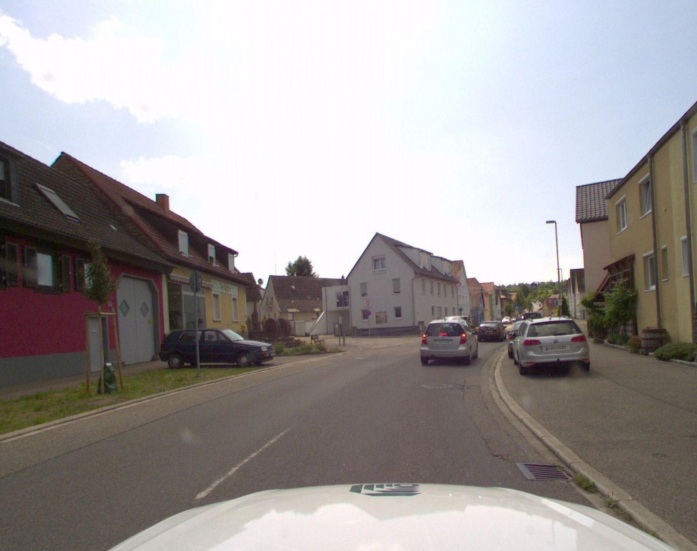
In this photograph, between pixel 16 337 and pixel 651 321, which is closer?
pixel 16 337

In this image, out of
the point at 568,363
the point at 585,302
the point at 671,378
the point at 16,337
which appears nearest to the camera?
the point at 671,378

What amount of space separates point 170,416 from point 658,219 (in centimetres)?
1568

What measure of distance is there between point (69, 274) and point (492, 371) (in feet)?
46.1

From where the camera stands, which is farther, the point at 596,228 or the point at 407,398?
the point at 596,228

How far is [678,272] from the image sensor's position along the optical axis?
12.4m

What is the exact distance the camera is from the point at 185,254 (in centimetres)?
2399

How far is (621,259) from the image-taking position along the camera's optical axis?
1662 cm

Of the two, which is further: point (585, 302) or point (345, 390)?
point (585, 302)

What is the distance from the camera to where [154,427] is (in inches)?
254

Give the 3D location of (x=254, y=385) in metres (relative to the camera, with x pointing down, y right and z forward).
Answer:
(2.76, -2.33, 10.54)

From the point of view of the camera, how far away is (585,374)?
976 cm

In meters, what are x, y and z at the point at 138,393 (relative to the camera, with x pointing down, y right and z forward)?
(2.69, -4.75, 9.76)

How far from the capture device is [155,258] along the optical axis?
19.6 m

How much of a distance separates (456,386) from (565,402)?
2.96 meters

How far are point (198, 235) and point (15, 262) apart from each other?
584 inches

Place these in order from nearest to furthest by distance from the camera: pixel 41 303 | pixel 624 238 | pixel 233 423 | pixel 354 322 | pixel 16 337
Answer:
pixel 233 423, pixel 16 337, pixel 41 303, pixel 624 238, pixel 354 322

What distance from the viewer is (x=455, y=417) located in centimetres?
647

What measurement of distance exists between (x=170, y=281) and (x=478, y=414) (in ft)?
61.5

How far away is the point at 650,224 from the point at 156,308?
68.1 ft

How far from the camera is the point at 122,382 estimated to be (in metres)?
10.4

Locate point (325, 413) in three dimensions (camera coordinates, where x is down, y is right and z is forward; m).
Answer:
(2.34, -0.37, 7.05)

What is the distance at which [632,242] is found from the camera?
16.4 meters
